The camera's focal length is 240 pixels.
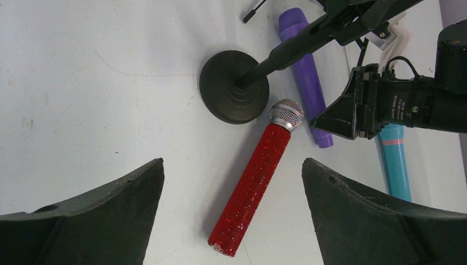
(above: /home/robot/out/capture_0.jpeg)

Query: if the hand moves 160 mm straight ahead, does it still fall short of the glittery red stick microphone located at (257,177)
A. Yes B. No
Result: B
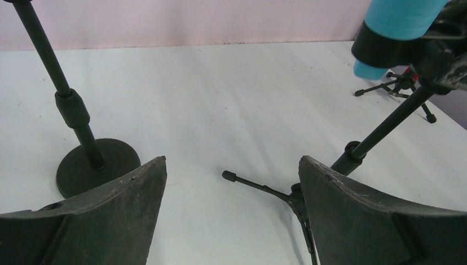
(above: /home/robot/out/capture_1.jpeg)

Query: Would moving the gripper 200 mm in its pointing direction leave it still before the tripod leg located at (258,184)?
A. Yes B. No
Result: B
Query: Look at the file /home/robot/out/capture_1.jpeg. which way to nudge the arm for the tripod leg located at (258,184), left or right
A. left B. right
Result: B
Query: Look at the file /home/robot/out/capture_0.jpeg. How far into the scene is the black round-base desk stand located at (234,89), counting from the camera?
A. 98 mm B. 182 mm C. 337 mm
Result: C
